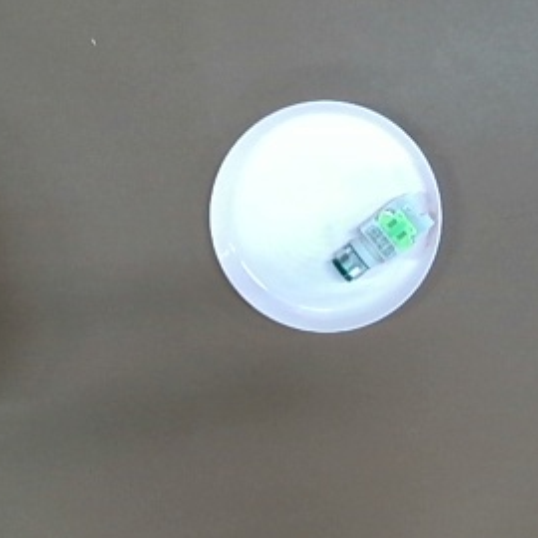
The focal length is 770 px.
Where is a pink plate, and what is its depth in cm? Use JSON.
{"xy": [291, 224], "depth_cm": 62.1}
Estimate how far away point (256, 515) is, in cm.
67.3
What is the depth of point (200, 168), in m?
0.623
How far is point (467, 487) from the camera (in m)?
0.664
